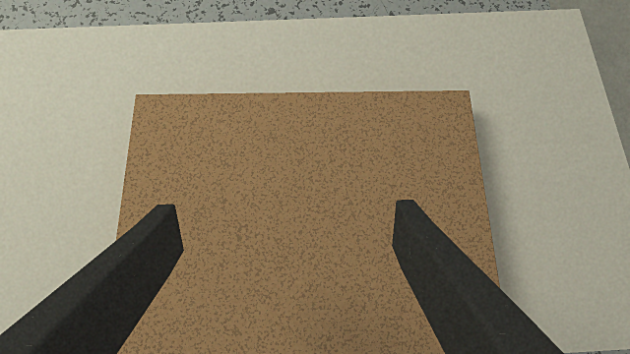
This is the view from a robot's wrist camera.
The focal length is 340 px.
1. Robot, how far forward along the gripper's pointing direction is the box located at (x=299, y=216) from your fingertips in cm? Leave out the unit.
7.9
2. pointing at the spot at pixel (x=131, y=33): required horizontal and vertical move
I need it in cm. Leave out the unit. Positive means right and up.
-14.8, 7.5
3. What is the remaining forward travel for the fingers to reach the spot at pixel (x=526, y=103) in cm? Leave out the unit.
16.1
